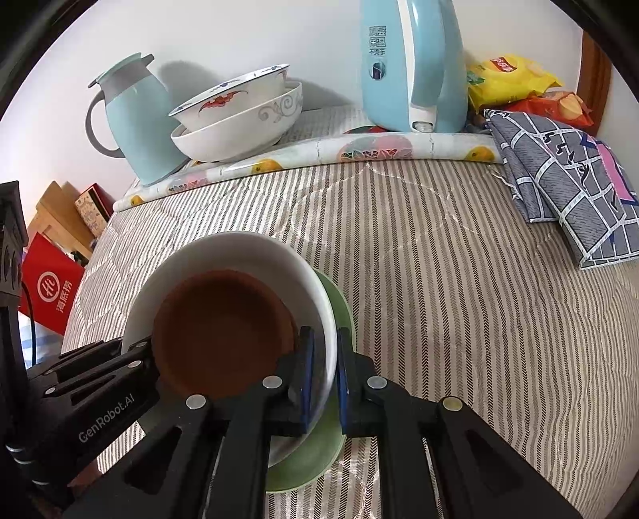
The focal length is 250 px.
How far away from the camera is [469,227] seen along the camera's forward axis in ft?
0.626

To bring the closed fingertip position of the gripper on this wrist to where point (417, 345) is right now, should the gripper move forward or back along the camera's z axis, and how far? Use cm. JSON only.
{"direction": "forward", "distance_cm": 2.3}

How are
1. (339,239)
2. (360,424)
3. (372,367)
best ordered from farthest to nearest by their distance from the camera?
1. (339,239)
2. (372,367)
3. (360,424)

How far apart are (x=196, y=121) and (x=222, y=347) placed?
0.877ft

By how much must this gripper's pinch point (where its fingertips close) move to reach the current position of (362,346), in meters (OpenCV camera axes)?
(0.025, 0.014, 0.030)

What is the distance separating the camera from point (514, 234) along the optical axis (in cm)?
17.8

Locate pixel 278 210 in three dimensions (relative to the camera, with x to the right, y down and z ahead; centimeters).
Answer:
(-4.7, -6.2, 24.1)

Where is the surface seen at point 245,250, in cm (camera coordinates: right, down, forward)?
(-4.3, -1.2, 12.9)

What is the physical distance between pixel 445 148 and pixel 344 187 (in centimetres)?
12.3

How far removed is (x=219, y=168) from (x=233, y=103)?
87mm

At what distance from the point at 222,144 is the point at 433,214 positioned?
241 mm

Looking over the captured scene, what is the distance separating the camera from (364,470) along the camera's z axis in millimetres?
115

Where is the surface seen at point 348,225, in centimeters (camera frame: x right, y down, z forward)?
(2.1, -4.1, 21.4)

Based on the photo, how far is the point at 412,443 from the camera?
0.050 metres

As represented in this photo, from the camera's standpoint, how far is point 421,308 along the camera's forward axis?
165 mm

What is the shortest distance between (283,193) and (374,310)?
159 millimetres

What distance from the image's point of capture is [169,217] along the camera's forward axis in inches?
11.07

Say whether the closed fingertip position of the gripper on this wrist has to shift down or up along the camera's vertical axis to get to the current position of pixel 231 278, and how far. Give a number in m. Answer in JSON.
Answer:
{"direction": "up", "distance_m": 0.033}

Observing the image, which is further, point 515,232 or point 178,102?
point 178,102

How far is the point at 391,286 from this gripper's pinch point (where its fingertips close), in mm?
73

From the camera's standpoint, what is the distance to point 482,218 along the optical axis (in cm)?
19.3

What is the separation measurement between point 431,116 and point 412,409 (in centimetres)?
28.8

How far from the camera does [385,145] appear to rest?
0.231 metres

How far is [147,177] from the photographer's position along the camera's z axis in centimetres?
32.7

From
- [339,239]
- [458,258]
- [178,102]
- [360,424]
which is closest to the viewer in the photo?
[360,424]

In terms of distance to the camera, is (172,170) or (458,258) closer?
(458,258)
